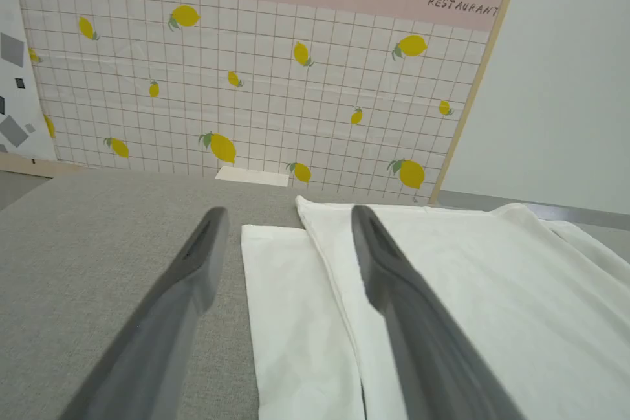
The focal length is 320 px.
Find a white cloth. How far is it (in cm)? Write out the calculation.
Pixel: (303, 353)
Edge pixels: (252, 337), (344, 327)
Apparent size = sqrt((344 - 252)^2 + (337 - 327)^2) = 93 px
True size: about 8.0 cm
Depth = focal length * true size / apparent size = 320 * 8.0 / 93 = 27.5 cm
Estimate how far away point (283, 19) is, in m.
0.816
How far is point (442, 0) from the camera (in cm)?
76.3
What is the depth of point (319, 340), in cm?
26.2
